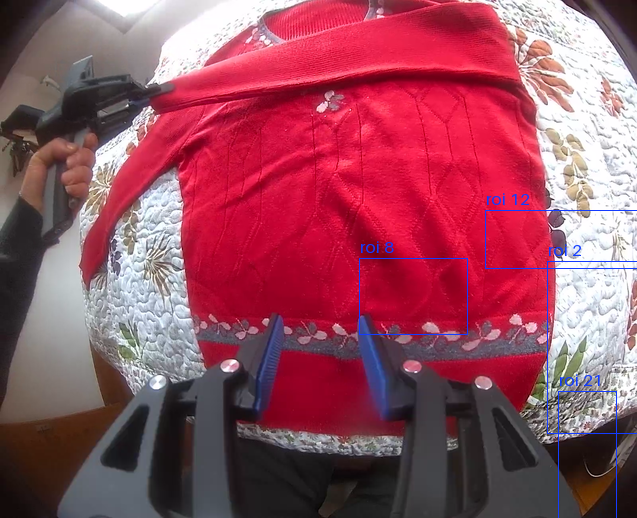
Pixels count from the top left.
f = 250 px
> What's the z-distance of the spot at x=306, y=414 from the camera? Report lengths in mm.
217 mm.
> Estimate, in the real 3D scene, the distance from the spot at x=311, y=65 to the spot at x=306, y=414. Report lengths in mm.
361 mm.
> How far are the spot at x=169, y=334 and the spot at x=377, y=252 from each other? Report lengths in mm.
295 mm.
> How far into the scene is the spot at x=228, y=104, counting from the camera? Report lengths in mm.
240 mm.
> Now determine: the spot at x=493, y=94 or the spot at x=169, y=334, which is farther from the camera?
The spot at x=169, y=334.
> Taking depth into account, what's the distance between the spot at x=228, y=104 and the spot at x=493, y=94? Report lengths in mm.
296 mm.
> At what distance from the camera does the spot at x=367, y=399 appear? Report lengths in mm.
193 mm.
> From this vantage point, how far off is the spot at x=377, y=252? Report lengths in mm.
181 mm.
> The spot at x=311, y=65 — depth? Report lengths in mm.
190 mm.
